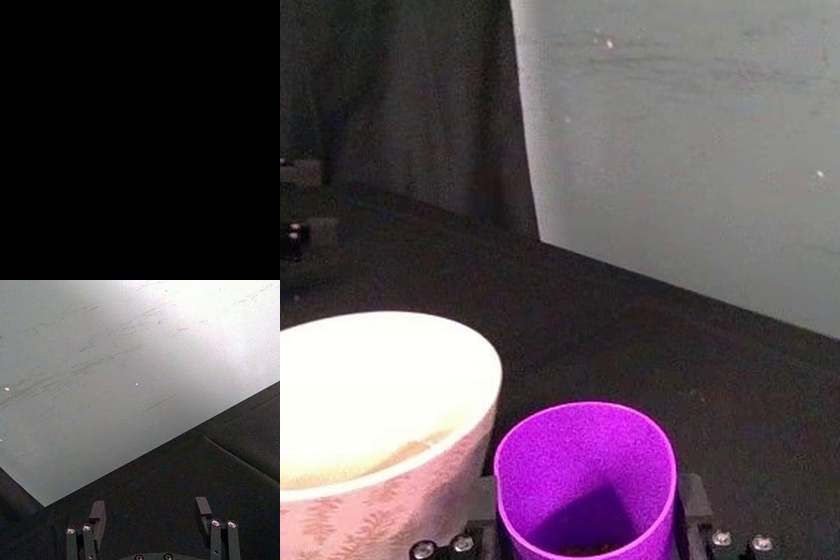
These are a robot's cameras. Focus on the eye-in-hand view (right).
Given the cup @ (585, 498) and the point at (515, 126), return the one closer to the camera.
the cup @ (585, 498)
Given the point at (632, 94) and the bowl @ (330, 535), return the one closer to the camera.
the bowl @ (330, 535)
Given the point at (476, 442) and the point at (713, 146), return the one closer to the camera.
the point at (476, 442)
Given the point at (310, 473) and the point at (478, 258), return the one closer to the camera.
the point at (310, 473)
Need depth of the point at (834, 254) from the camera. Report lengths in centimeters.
around 69.4 centimeters
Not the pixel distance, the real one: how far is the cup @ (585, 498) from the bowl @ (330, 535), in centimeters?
around 8.9 centimeters
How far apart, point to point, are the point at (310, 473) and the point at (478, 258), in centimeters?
around 31.5 centimeters
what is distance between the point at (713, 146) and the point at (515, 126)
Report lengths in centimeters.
around 30.1 centimeters
